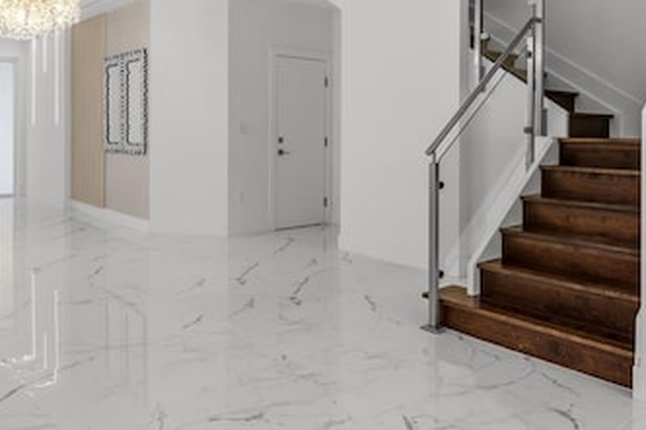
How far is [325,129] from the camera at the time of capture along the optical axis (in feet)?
23.8

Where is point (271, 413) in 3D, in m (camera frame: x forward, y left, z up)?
(2.60, 0.22, -0.78)

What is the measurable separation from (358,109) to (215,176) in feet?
5.64

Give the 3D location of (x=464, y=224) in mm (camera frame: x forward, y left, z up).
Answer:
(5107, -1049, -51)

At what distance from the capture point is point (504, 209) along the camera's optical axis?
4.09 meters

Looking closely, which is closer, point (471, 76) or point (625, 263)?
point (625, 263)

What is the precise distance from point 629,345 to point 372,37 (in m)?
3.23

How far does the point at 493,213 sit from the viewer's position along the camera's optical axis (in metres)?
4.27

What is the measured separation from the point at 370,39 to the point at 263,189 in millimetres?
2059

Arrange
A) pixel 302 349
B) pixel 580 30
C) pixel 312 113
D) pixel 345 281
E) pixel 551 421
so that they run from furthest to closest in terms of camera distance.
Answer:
pixel 312 113
pixel 580 30
pixel 345 281
pixel 302 349
pixel 551 421

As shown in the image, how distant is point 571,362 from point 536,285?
1.54ft

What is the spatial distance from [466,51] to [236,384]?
326cm

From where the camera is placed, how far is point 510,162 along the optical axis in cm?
485

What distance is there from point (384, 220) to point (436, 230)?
1810 millimetres

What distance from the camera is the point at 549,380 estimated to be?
3135 mm

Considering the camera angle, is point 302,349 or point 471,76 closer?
point 302,349

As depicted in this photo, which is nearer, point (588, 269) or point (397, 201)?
point (588, 269)

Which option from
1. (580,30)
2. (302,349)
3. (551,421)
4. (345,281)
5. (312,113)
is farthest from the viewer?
(312,113)

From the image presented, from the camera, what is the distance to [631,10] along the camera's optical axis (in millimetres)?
5442

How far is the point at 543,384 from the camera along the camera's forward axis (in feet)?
10.1

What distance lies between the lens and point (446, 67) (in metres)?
4.98

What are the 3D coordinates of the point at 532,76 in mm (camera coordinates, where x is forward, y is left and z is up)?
(4426, -1378, 950)

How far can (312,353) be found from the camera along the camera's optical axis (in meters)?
3.28
